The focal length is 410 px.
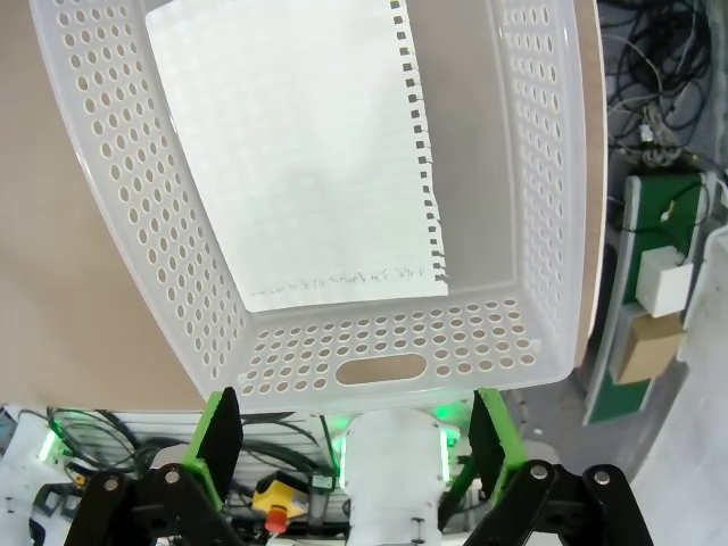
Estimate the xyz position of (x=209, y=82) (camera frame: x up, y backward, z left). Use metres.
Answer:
(0.110, -0.198, 0.084)

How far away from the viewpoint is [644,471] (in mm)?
1577

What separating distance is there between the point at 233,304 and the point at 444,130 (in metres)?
0.175

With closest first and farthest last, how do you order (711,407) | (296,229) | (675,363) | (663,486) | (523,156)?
(523,156) < (296,229) < (711,407) < (675,363) < (663,486)

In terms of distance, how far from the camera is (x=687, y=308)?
1.160 m

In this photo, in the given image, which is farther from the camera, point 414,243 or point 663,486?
point 663,486

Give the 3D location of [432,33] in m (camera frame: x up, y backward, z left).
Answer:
(0.125, -0.179, -0.034)

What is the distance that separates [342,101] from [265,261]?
0.369ft

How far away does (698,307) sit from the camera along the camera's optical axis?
3.772 ft

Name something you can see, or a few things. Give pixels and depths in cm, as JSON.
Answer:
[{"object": "white perforated basket", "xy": [113, 216], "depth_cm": 16.8}]

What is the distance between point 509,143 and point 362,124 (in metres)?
0.081

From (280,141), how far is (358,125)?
1.74 inches

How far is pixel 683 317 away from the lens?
118.3cm

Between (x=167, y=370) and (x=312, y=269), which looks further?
(x=167, y=370)

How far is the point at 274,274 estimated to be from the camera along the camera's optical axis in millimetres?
267

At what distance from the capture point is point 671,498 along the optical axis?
1.310 metres

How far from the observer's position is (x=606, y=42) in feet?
2.653

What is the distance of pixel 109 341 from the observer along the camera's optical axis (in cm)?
32.4
